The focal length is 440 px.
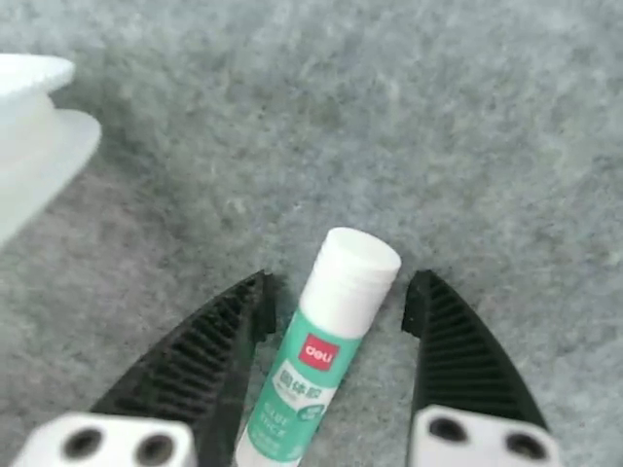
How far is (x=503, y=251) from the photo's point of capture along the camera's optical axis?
0.385 feet

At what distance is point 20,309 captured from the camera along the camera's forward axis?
0.134 meters

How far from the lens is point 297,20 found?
0.328 ft

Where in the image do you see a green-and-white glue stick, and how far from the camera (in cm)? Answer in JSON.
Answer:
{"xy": [326, 355], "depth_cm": 11.8}

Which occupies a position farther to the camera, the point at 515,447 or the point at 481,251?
the point at 481,251

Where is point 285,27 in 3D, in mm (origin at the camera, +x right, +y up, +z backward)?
(-4, 46, -101)

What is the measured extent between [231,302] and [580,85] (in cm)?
9.8

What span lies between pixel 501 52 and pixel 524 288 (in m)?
0.062

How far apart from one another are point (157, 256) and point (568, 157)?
109mm

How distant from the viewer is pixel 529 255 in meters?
0.117

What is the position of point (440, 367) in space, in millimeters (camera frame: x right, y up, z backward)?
(27, -28, -90)

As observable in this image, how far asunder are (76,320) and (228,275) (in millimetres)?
50

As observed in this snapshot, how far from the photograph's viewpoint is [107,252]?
0.125 metres

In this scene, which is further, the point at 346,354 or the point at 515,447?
the point at 346,354

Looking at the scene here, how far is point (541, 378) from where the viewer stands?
0.430 ft

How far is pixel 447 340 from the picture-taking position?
0.321 ft

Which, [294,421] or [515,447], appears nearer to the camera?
[515,447]

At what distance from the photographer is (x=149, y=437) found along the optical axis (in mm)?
72
